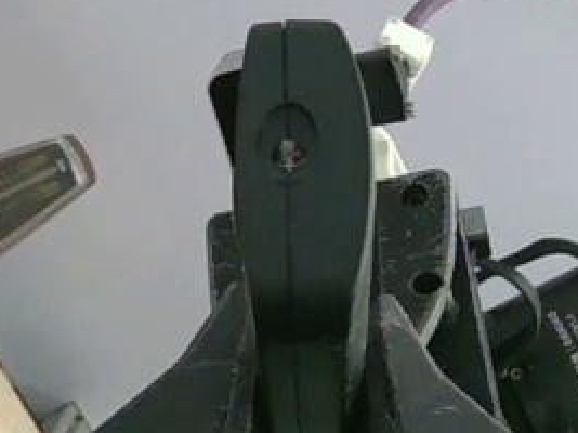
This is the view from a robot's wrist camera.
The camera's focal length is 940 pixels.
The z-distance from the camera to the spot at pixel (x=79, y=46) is 81.4 cm.
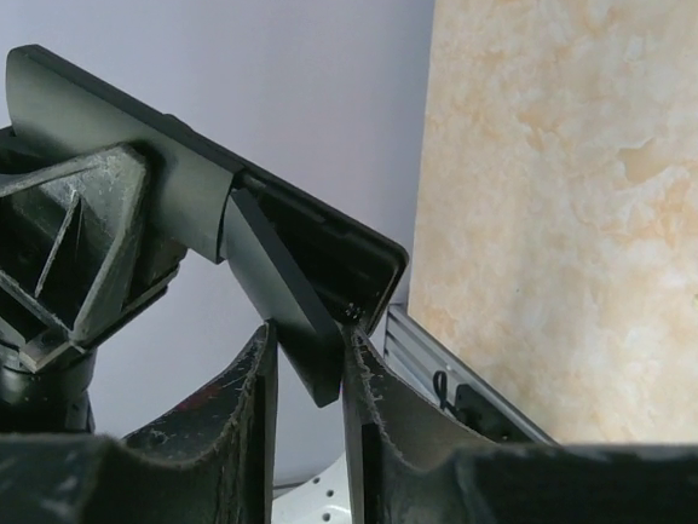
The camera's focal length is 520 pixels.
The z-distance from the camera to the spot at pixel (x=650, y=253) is 36.5 cm.
